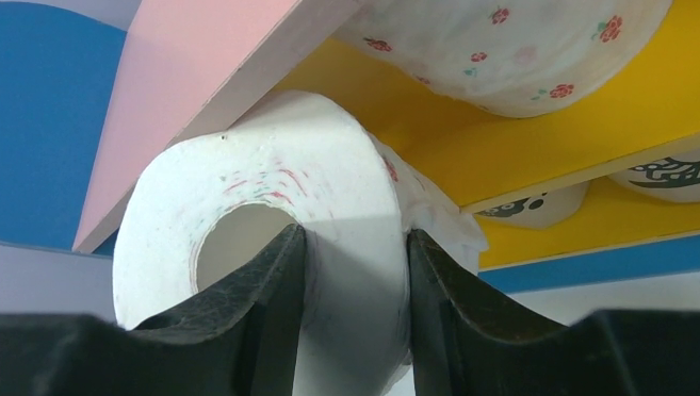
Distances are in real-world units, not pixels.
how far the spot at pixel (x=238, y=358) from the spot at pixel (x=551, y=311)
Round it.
about 45 cm
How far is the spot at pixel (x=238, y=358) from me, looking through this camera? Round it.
about 7 cm
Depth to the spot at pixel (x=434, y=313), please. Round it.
about 9 cm
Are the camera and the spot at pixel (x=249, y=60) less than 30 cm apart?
yes
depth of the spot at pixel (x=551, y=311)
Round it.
about 46 cm
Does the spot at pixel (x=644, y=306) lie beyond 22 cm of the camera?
yes
